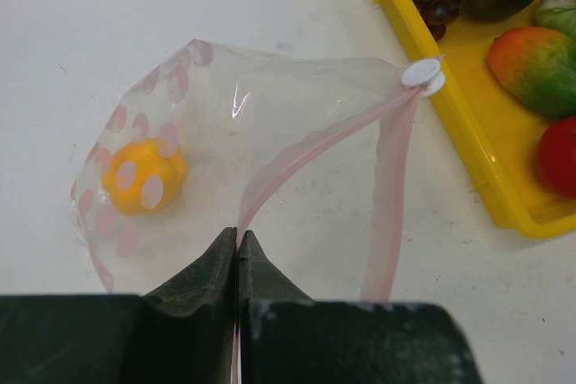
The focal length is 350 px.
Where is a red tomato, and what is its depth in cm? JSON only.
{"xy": [566, 143], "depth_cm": 30.4}
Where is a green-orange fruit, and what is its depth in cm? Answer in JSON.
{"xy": [539, 63], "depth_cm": 32.7}
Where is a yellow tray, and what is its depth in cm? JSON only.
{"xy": [494, 128], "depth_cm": 36.9}
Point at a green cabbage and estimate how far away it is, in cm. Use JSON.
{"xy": [572, 24], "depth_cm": 33.0}
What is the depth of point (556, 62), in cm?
32.1
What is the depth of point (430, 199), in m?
0.365
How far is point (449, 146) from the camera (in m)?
0.375
